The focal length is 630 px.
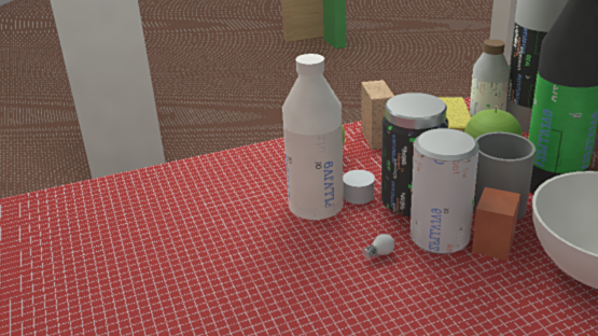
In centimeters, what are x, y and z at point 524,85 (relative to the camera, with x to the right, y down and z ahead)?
(32.0, -11.7, 87.2)

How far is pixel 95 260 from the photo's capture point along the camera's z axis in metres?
0.702

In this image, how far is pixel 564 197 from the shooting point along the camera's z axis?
0.676 metres

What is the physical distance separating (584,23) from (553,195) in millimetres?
189

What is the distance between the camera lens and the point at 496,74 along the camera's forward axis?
2.852ft

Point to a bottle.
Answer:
[490, 79]

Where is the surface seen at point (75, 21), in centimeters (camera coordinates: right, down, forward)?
(-58.5, -39.0, 173.1)

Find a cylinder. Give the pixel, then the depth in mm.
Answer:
(359,186), 753 mm

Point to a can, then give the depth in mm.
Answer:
(443, 190), 628 mm

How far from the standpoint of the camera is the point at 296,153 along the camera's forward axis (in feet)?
2.312

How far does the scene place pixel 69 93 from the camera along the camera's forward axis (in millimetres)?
2652

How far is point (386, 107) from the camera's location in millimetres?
697

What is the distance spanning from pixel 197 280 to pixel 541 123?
0.421 m

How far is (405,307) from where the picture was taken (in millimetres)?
608

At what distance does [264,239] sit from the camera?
0.715 metres
